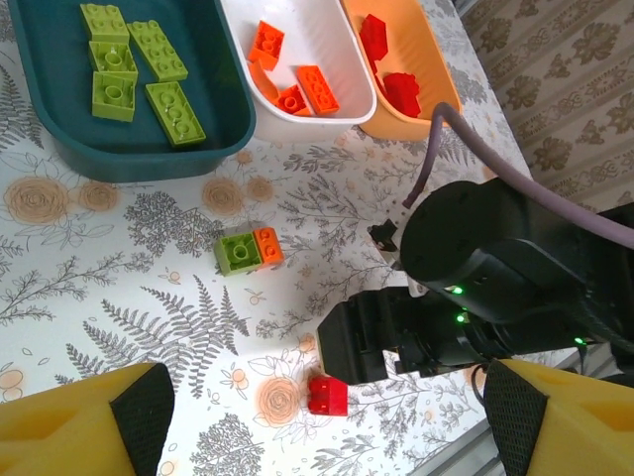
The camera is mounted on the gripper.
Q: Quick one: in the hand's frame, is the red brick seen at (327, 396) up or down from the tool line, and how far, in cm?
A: down 19.2cm
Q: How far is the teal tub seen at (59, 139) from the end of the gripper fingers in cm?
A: approx. 25.9cm
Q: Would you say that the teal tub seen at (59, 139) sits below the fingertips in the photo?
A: no
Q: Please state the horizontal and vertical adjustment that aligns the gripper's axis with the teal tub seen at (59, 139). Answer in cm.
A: left 17.7cm, up 2.0cm
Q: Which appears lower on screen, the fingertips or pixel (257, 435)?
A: pixel (257, 435)
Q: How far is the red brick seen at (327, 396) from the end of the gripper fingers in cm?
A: approx. 25.5cm
